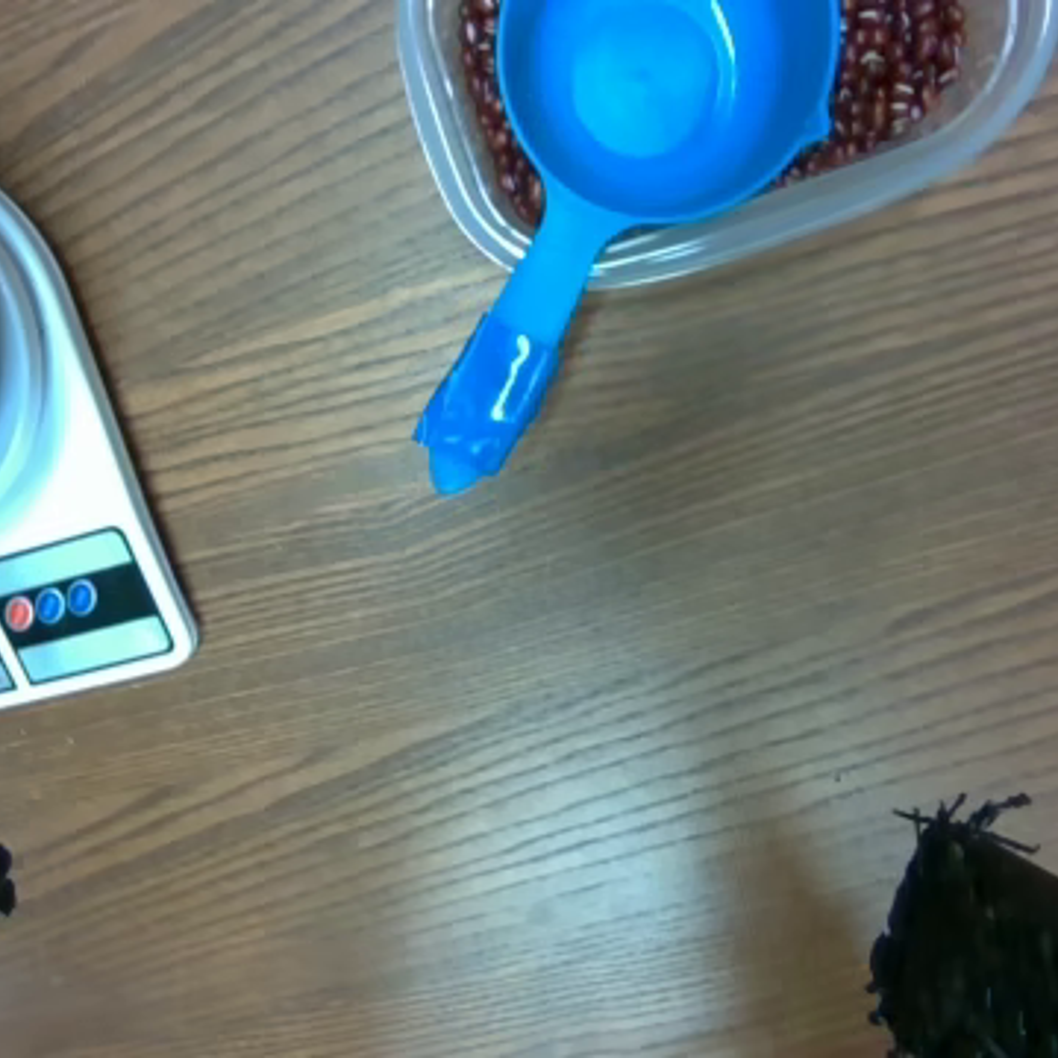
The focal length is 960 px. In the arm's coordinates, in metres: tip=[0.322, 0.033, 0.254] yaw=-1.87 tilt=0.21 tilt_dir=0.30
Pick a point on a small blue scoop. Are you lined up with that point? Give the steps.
Small blue scoop: pixel (665, 89)
Going straight down, the gripper lands at: (536, 441)
Offset right in the image: about 0.034 m
Offset up in the image: about 0.109 m
Image right, in the arm's axes = (cos(yaw), sin(yaw)) = (cos(-1.87), sin(-1.87)) = (-0.295, -0.956)
Image up, in the arm's axes = (-sin(yaw), cos(yaw)) = (0.956, -0.295)
Move = offset right * image right + offset up * image up = 0.034 * (-0.295, -0.956) + 0.109 * (0.956, -0.295) = (0.094, -0.065) m
Target = tip + move = (0.322, 0.033) + (0.094, -0.065) = (0.416, -0.032) m
Distance to move = sqrt(0.094^2 + (-0.065)^2) = 0.114 m
Lined up (within 0.02 m)? 0.114 >= 0.02, so no
